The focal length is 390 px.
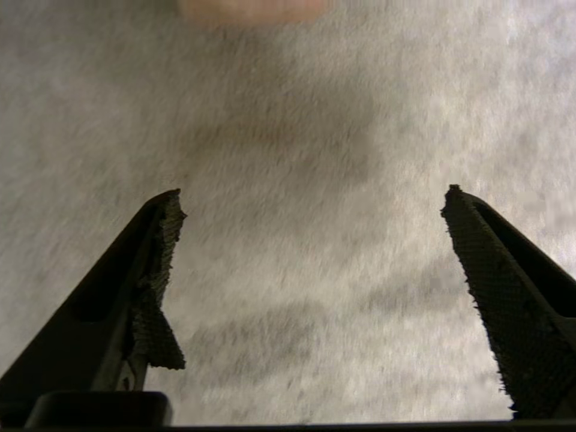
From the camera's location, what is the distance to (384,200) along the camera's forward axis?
0.173 metres

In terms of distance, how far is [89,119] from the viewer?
0.124m

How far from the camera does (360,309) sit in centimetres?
21.4

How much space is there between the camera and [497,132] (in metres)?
0.165

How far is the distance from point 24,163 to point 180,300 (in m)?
0.087

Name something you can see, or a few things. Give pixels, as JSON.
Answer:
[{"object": "die", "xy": [252, 7]}]

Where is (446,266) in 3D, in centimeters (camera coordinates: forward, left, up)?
(20.8, -8.5, -2.7)

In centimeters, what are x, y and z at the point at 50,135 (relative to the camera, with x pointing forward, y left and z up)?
(12.5, 7.9, 2.7)

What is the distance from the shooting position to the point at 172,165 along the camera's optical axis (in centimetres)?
14.1

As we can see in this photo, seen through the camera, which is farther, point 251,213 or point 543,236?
point 543,236

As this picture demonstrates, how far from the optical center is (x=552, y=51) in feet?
0.489

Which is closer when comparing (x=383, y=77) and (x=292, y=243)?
(x=383, y=77)

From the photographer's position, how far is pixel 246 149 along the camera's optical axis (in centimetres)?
14.3

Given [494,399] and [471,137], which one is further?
[494,399]

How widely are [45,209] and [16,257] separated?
2.7 centimetres

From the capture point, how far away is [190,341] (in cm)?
19.7

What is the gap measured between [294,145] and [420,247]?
3.59 inches

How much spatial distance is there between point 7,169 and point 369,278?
0.534 feet
